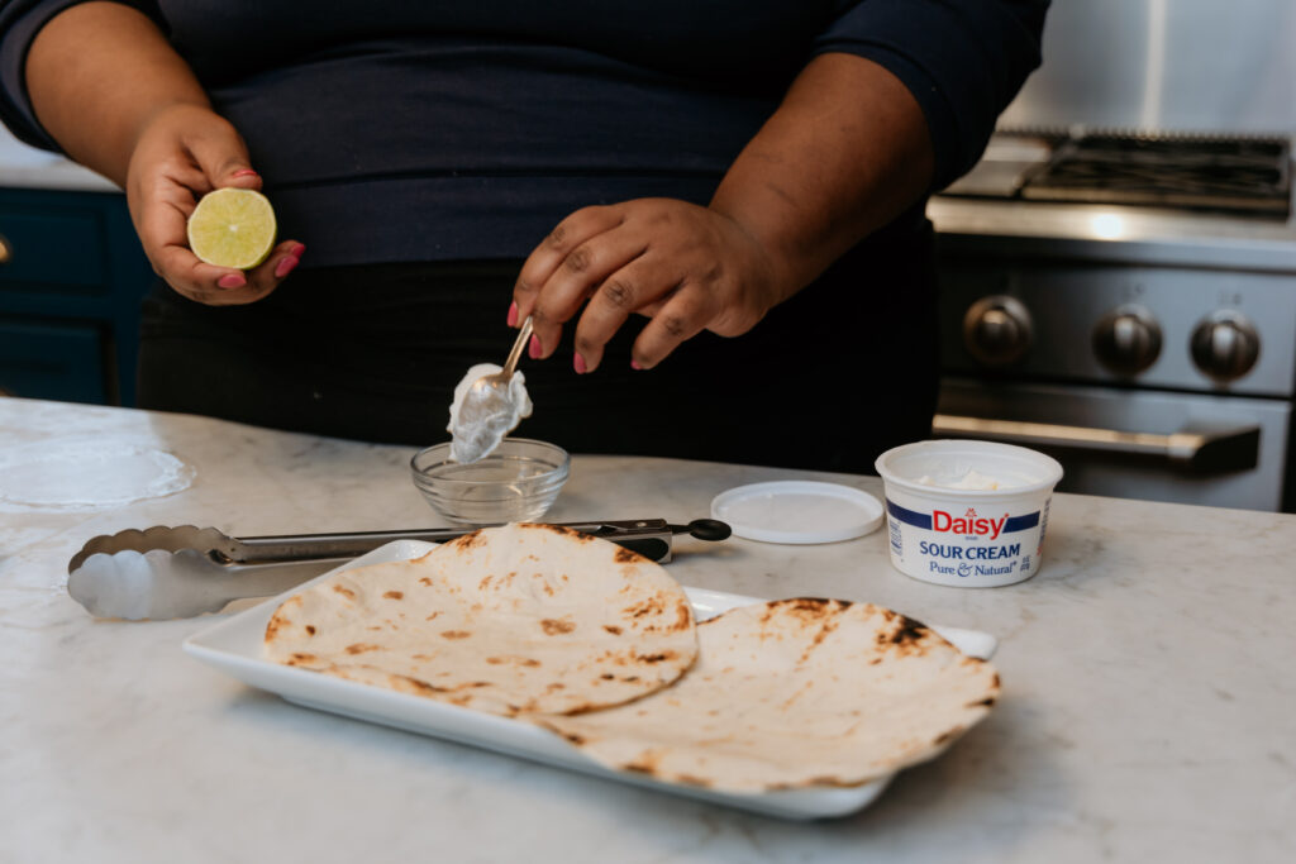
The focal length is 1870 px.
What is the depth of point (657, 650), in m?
0.945
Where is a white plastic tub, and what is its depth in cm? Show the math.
Position in the image: (967, 515)
Edge pixels: (886, 504), (1047, 519)
Apparent size = √((1047 − 886)² + (519 − 504)²) = 162 px
True size ≈ 9.3 cm
Distance from the camera = focal length × true size ÷ apparent size = 1870 × 9.3 ÷ 162 = 107.4 cm
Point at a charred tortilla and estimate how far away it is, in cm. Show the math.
Position in the image: (795, 703)
Edge pixels: (542, 722), (992, 672)
Apparent size = √((992 − 542)² + (722 − 672)²) = 453 px
True size ≈ 21.5 cm
Distance from the camera = focal length × true size ÷ apparent size = 1870 × 21.5 ÷ 453 = 88.8 cm
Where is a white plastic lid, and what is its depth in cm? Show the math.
Position in the image: (797, 511)
Edge pixels: (711, 509), (881, 514)
Apparent size = √((881 − 711)² + (514 − 509)²) = 170 px
True size ≈ 10.9 cm
Distance from the camera = focal length × true size ÷ apparent size = 1870 × 10.9 ÷ 170 = 119.9 cm
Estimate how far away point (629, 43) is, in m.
1.302
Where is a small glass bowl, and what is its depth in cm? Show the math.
Position in the image: (492, 482)
Edge pixels: (417, 486), (567, 477)
Apparent size = √((567 − 417)² + (486 − 477)²) = 150 px
True size ≈ 9.6 cm
Distance from the camera = focal length × true size ÷ apparent size = 1870 × 9.6 ÷ 150 = 119.7 cm
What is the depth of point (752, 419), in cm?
143.2
